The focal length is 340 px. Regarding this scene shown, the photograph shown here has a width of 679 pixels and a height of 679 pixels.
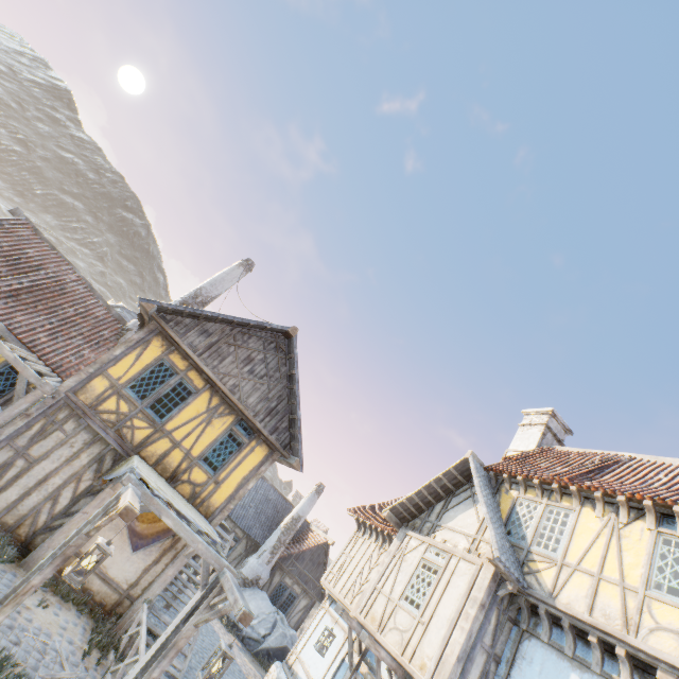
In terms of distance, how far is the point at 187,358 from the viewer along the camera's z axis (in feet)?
34.8

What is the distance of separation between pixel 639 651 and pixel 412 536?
19.5 feet

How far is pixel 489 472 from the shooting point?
11.5 meters

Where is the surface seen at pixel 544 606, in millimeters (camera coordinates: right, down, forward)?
(4752, 6177, 7859)

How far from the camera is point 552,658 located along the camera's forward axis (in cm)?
744

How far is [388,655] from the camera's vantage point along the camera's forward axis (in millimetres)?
8164

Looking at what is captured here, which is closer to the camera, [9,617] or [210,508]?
[9,617]

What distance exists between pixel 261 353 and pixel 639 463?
12505 mm

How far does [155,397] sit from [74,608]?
17.0ft

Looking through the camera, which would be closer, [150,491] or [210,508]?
[150,491]

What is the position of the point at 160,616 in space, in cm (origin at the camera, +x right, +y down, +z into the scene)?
(-493, 765, 937)

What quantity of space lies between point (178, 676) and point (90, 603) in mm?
2990

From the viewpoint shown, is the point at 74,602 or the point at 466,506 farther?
the point at 466,506

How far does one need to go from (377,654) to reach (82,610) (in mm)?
7134

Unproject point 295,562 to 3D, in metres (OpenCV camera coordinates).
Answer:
(-2.75, 13.97, 21.23)

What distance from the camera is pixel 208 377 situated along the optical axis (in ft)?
35.3

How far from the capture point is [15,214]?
13.2 m

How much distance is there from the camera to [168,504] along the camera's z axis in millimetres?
7367

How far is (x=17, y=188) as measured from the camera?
72.3 meters

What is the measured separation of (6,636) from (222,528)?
762 centimetres

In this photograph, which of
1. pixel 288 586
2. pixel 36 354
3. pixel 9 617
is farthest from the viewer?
pixel 288 586

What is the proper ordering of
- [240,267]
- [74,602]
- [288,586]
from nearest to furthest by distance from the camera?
[74,602] < [240,267] < [288,586]

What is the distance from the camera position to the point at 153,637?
9.40 meters
